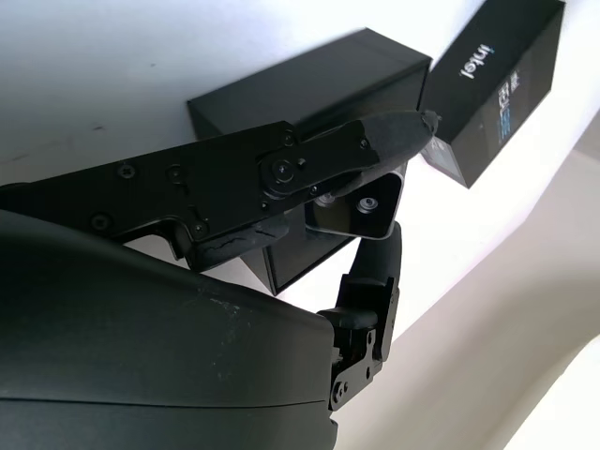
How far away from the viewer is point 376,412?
92.2cm

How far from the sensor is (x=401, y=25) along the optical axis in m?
0.19

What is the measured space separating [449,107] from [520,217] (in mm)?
741

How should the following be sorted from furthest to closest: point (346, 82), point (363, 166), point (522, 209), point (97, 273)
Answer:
point (522, 209) → point (346, 82) → point (363, 166) → point (97, 273)

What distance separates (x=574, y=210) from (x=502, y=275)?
296mm

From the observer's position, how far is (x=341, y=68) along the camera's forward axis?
0.14 metres

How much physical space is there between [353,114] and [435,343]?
97.2 cm

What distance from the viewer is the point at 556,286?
1053 millimetres

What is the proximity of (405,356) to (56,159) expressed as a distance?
2.983 feet

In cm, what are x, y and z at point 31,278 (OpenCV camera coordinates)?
(-3.5, 0.7, 4.6)

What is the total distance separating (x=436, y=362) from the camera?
100.5 centimetres

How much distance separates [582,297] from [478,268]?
329 millimetres

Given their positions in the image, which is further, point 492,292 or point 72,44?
point 492,292

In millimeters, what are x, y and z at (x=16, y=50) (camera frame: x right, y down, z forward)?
(-76, -46, 95)

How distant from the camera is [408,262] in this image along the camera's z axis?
1.447 feet

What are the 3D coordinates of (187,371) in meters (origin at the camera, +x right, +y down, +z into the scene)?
(-0.020, 0.024, 0.061)

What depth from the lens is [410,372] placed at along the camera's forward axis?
95.2 centimetres

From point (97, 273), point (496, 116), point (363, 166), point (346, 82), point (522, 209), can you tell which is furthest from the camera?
point (522, 209)

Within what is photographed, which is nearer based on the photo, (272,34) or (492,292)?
(272,34)

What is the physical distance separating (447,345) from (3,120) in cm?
109.0

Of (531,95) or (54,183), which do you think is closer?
(54,183)

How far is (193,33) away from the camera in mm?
121

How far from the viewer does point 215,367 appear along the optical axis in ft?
0.21
